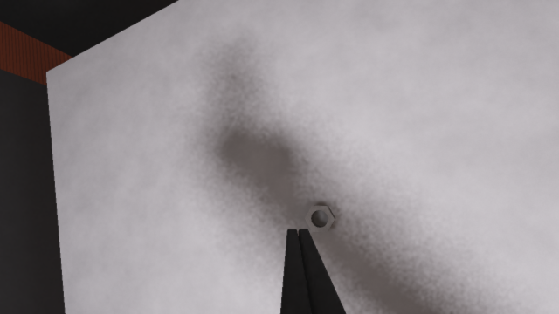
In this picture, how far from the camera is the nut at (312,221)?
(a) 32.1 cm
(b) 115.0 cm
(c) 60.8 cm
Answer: a
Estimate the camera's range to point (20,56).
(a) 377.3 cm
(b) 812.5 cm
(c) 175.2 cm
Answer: c
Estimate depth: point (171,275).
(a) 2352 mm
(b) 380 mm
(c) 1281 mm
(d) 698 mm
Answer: b
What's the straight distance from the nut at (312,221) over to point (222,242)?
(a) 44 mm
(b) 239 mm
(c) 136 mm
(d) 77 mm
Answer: c
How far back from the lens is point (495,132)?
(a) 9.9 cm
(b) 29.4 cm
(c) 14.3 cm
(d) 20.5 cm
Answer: b
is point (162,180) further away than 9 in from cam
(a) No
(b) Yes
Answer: b
